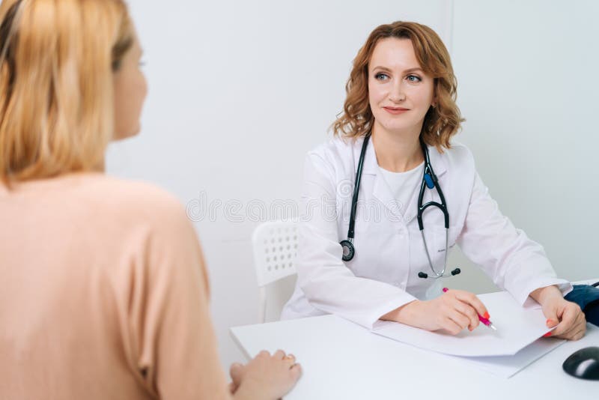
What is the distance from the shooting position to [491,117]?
2.26 metres

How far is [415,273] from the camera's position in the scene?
156 cm

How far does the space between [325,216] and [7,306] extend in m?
0.94

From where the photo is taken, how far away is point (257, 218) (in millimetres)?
1976

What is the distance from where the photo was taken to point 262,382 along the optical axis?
0.86 meters

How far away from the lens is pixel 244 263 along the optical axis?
78.2 inches

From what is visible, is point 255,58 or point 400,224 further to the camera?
point 255,58

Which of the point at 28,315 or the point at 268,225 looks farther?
the point at 268,225

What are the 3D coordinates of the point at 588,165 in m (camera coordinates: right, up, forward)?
(1.35, 0.16, 2.49)

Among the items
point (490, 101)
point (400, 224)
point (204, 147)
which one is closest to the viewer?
point (400, 224)

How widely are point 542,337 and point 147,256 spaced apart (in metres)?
0.89

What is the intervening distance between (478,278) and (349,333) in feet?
4.98

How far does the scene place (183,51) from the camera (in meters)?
1.77

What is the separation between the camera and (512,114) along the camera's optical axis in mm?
2293

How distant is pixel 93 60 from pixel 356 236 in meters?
1.06

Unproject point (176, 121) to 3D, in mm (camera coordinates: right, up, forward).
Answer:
(-417, 265, 1810)

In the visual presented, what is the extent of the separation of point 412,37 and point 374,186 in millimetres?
436

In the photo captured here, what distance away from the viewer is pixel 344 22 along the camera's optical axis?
6.47 ft

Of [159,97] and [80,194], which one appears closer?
[80,194]

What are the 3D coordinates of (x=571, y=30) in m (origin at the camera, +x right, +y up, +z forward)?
(1.18, 0.74, 2.32)

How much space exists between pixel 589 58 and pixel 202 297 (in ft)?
7.86

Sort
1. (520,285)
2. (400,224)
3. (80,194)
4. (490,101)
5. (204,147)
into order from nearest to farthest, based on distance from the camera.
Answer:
(80,194) → (520,285) → (400,224) → (204,147) → (490,101)

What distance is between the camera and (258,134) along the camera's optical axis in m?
1.92
